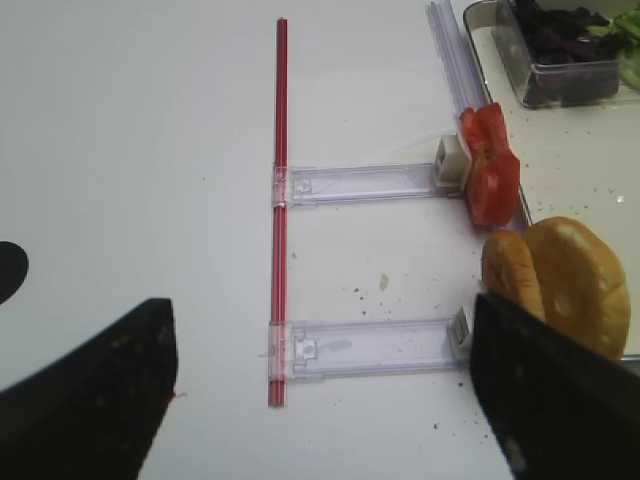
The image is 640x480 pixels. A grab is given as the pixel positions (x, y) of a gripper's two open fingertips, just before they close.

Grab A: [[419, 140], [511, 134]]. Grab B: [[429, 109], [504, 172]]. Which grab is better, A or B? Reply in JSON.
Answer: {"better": "A", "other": "finger_hits_object"}

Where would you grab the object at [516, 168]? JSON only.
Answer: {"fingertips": [[431, 141], [523, 189]]}

